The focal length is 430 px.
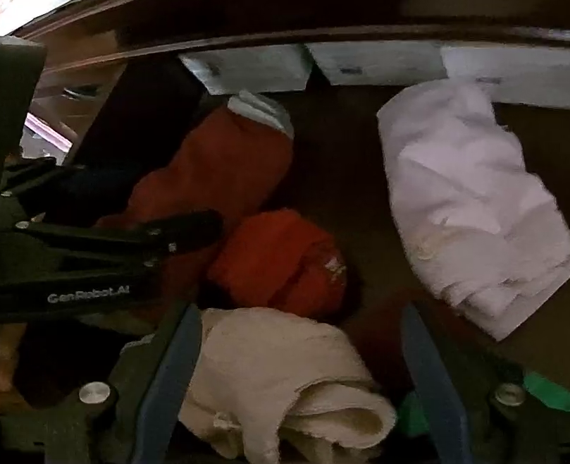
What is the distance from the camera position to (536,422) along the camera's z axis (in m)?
0.06

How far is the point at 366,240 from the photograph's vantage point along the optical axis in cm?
24.7

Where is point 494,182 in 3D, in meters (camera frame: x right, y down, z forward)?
(0.105, -0.023, 0.198)

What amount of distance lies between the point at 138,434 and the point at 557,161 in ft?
0.78

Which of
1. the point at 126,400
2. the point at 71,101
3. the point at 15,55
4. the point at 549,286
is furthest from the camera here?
the point at 71,101

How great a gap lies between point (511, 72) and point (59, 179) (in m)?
0.26

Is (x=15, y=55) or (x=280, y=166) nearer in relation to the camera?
(x=15, y=55)

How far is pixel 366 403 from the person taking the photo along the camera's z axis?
144 mm

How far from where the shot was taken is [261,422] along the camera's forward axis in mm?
150

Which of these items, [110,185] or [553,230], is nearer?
[553,230]

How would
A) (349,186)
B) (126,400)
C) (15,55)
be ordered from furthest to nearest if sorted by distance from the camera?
(349,186) > (15,55) > (126,400)

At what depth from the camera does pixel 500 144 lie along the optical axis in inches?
8.10

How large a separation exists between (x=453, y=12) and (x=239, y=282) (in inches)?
6.77

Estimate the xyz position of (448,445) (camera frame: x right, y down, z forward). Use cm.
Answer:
(3.1, 4.3, 7.4)

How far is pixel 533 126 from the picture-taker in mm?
221

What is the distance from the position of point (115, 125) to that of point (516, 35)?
0.861 ft

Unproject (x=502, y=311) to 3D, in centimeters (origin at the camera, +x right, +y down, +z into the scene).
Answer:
(9.7, 3.7, 17.5)

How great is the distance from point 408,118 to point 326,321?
4.83 inches

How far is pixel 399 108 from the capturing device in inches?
9.33

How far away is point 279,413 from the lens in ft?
0.48

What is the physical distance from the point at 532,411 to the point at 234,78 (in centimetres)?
30.1

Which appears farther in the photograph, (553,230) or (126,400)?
(553,230)

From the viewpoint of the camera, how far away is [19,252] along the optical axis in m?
0.15
